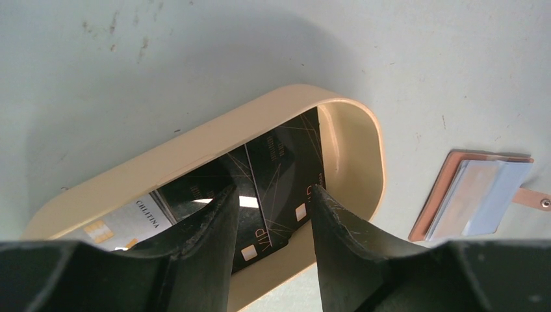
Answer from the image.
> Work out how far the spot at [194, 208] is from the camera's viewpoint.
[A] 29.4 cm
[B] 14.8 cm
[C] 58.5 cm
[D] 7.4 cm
[B]
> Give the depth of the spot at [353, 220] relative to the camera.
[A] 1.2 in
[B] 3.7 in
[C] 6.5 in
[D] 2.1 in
[B]
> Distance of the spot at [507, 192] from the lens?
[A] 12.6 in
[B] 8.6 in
[A]
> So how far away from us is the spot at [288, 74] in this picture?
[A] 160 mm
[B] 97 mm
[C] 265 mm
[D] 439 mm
[A]
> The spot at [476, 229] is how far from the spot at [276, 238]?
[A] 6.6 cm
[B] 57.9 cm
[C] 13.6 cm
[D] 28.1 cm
[D]
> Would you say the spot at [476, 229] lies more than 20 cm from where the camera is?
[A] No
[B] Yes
[B]
